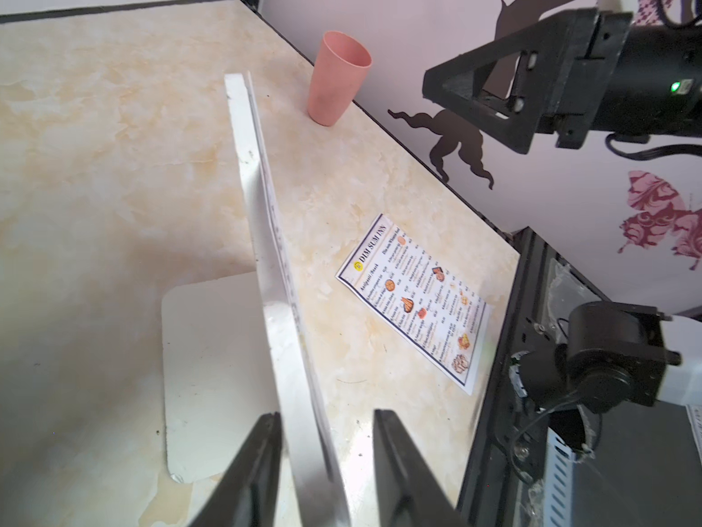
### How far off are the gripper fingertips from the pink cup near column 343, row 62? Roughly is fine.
17 in

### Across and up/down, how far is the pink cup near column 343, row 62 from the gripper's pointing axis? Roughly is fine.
right by 1 in / up by 5 in

